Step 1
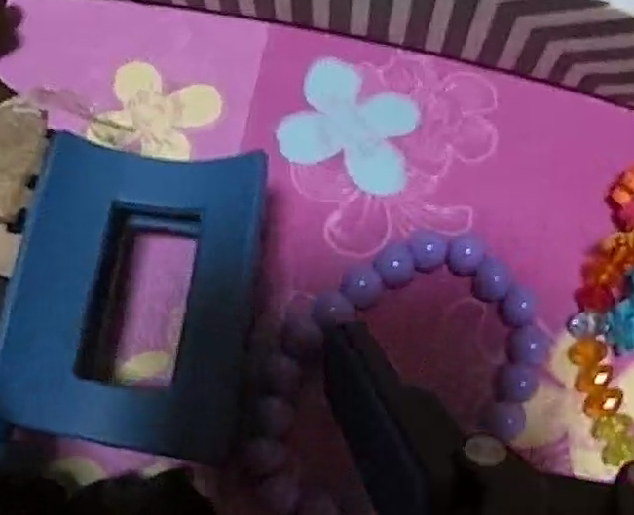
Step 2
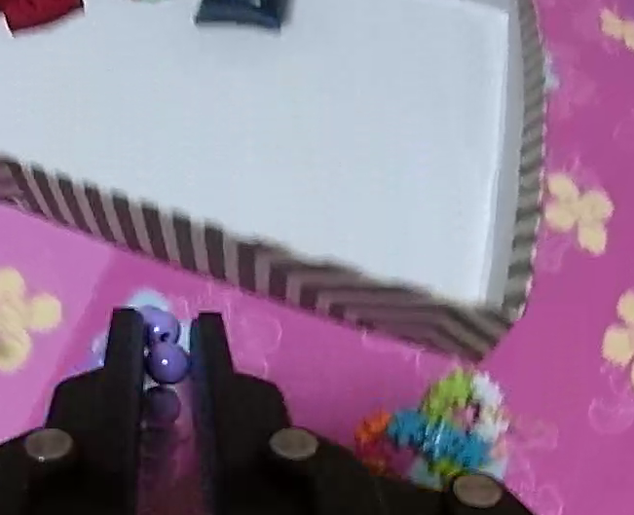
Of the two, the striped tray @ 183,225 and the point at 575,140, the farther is the point at 575,140.
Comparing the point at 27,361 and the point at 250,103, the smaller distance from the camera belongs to the point at 27,361.
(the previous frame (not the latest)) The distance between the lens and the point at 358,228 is 146 mm.
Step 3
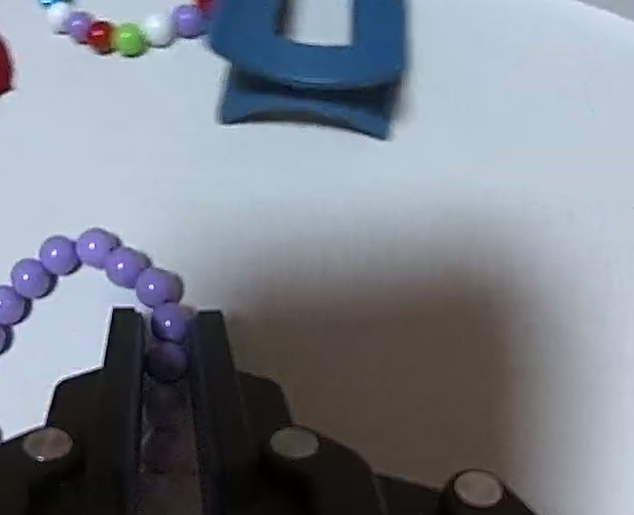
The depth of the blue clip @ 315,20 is 165 mm.
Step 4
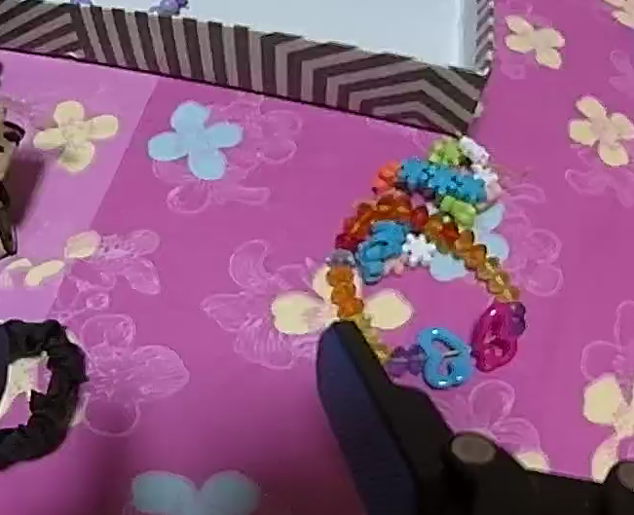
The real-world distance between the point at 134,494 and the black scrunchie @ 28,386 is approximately 52 mm.
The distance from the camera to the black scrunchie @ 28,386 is 180 mm.
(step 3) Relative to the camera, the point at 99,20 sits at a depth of 155 mm.
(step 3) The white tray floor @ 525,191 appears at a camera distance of 148 mm.
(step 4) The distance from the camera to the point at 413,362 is 193 mm.
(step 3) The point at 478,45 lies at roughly 164 mm from the camera.
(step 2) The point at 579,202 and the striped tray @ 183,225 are 177 mm apart.
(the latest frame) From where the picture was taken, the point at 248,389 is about 188 mm away.
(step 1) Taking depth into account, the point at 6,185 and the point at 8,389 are 42 mm apart.
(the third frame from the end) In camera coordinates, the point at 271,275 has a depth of 194 mm.
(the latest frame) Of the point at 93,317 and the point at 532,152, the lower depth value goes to the point at 93,317.
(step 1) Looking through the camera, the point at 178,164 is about 124 mm away.
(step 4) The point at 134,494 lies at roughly 167 mm from the camera.
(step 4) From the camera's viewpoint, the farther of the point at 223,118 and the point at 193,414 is the point at 223,118.
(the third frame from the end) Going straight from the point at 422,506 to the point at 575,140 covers 244 mm.
